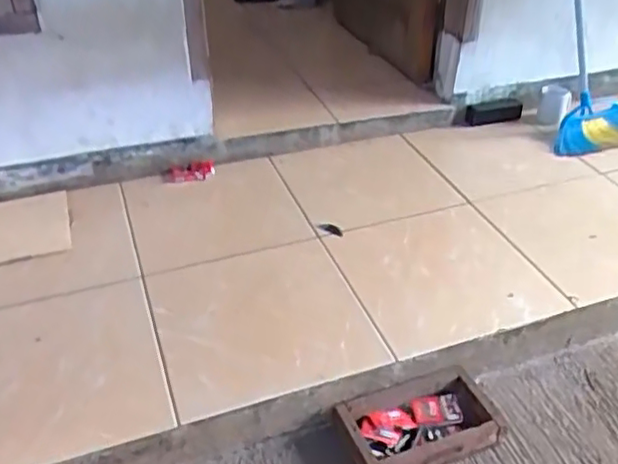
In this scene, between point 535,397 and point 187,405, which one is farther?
point 535,397

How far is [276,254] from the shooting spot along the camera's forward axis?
1.407 meters

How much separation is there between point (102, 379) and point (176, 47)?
0.767 m

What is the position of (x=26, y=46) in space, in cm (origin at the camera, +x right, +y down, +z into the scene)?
(-61.9, -40.6, 137.3)

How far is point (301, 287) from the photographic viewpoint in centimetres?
134.8

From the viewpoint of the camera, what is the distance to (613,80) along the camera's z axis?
7.302 ft

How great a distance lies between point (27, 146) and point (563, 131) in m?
1.543

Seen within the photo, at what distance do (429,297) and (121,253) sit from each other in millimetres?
704

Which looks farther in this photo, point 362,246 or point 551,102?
point 551,102

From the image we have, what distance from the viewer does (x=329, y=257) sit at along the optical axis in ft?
4.671

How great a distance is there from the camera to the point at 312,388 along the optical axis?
3.676 feet

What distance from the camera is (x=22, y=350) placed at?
3.823ft

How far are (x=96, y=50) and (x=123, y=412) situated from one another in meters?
0.816

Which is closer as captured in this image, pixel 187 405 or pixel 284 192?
pixel 187 405

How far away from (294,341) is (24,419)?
0.485 meters

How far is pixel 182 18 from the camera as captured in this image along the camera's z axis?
1.415 metres

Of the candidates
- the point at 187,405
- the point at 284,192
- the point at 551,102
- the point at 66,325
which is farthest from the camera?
the point at 551,102

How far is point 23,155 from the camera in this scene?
146.2 cm

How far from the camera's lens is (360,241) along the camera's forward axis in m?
1.460

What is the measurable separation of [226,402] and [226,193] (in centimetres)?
66.3

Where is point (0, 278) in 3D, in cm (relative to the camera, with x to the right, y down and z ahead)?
(-65.5, 9.9, 133.9)

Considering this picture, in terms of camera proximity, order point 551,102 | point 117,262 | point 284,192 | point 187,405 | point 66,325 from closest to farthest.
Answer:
point 187,405 < point 66,325 < point 117,262 < point 284,192 < point 551,102

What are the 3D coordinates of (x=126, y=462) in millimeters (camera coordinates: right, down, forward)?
(-298, 376, 1034)
